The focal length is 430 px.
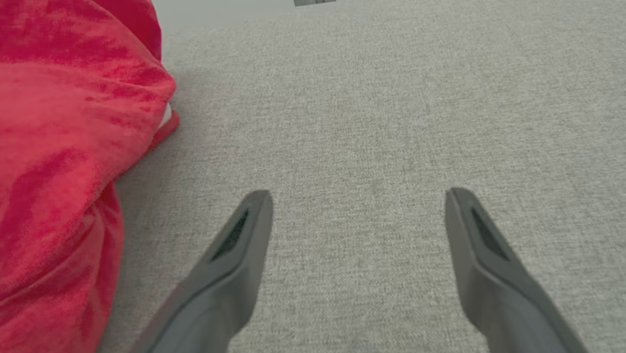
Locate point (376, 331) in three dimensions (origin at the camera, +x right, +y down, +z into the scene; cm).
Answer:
(2.1, 5.2, 14.3)

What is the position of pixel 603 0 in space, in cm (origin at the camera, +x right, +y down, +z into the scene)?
(21.9, -13.3, 29.7)

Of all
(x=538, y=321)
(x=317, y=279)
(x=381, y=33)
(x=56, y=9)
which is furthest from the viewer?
(x=381, y=33)

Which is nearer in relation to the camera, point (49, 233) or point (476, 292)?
point (476, 292)

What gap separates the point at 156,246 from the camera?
0.615 feet

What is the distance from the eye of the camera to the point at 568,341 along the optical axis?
65 mm

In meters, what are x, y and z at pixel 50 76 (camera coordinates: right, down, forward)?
(-0.101, -0.039, 0.172)

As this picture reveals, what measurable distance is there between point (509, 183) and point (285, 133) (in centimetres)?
11.4

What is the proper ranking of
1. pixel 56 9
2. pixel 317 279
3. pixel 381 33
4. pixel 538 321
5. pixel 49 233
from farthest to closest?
pixel 381 33 > pixel 56 9 > pixel 317 279 > pixel 49 233 > pixel 538 321

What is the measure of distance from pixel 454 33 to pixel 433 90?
77 mm

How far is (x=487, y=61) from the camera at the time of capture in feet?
0.81

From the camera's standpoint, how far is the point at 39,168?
0.13m

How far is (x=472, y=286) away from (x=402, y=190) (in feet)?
0.34

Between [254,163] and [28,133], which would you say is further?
[254,163]

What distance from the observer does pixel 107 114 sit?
163mm

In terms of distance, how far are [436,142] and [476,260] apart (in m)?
0.13

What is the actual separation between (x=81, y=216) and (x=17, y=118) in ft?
0.13

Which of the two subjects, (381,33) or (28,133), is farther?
(381,33)

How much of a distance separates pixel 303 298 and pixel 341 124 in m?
0.10

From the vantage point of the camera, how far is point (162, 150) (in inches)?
9.24

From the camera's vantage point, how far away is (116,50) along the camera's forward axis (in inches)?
8.00

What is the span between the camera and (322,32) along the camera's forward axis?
0.32 meters

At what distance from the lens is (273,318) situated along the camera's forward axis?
0.15 m
